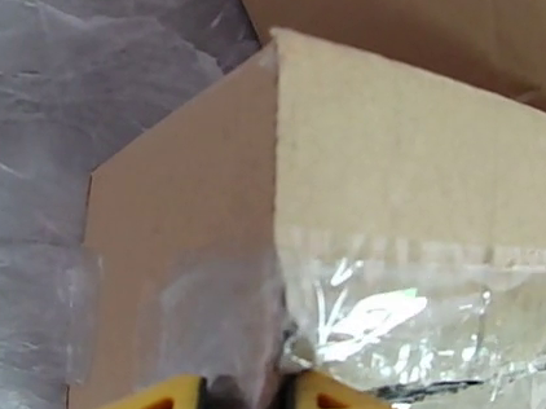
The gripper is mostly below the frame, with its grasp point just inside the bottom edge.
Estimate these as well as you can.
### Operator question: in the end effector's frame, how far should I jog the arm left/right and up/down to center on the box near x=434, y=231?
3.3 cm to the right and 2.2 cm up

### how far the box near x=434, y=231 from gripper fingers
4.4 cm

